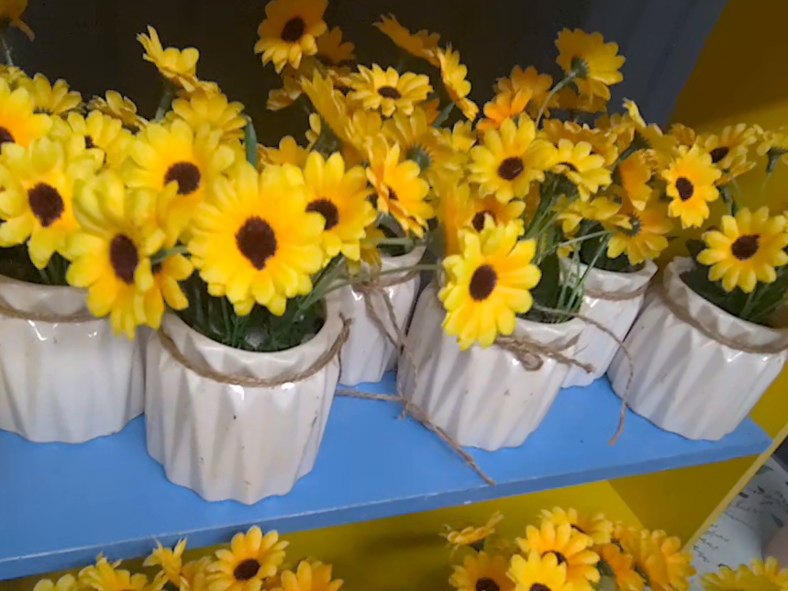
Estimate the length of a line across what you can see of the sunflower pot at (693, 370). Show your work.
Real size ≈ 7.7 cm
Edge pixels: (656, 424), (726, 312)
Size in pixels = √((726 − 656)² + (424 − 312)²) = 132 px
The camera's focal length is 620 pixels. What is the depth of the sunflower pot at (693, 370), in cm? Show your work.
Distance = focal length × real size ÷ size in pixels = 620 × 7.7 ÷ 132 = 36.2 cm
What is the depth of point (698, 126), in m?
0.457
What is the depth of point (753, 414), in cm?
42.4
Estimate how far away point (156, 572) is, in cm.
27.5
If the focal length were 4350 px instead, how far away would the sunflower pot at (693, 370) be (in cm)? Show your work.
Distance = focal length × real size ÷ size in pixels = 4350 × 7.7 ÷ 132 = 253.8 cm
